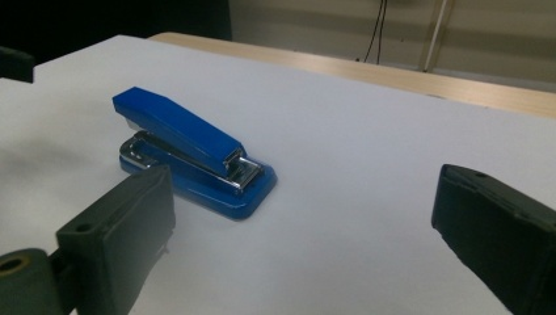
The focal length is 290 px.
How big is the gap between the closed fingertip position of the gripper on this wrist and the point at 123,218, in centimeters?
6.5

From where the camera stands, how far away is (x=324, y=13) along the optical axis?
4.308 ft

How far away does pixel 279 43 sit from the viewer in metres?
1.505

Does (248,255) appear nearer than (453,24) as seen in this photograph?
Yes

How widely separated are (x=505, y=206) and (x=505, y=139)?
0.709 ft

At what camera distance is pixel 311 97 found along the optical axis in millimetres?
309

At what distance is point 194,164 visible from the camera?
20.4 centimetres

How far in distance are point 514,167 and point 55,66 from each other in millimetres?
583

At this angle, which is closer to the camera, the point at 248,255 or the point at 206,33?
the point at 248,255

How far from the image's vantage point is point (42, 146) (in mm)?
273

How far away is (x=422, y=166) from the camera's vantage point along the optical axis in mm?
218

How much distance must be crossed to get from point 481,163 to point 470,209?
17.3 cm

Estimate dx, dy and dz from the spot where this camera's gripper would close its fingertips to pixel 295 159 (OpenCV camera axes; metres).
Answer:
(0.006, -0.005, 0.122)

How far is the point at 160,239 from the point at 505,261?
90 millimetres

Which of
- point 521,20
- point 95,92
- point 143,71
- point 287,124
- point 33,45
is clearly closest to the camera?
point 287,124

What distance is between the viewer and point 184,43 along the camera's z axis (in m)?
0.533

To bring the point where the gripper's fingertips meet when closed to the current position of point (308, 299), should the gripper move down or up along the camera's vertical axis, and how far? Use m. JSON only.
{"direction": "down", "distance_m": 0.069}

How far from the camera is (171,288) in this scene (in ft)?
0.522

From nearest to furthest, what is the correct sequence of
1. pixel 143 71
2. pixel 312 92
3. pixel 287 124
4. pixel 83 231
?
pixel 83 231 < pixel 287 124 < pixel 312 92 < pixel 143 71

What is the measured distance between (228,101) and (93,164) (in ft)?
0.470

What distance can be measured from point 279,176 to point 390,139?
103 millimetres

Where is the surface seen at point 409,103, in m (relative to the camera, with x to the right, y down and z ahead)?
(0.134, -0.055, 0.288)

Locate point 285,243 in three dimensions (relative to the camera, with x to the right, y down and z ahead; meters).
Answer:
(0.005, 0.053, 0.176)

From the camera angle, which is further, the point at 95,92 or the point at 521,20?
the point at 521,20

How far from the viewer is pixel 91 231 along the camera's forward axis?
5.7cm

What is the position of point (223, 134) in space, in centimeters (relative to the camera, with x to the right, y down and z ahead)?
(-3.8, -1.6, 19.9)

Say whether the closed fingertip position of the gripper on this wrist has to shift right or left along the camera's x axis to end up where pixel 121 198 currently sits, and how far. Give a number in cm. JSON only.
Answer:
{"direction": "left", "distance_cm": 4.7}
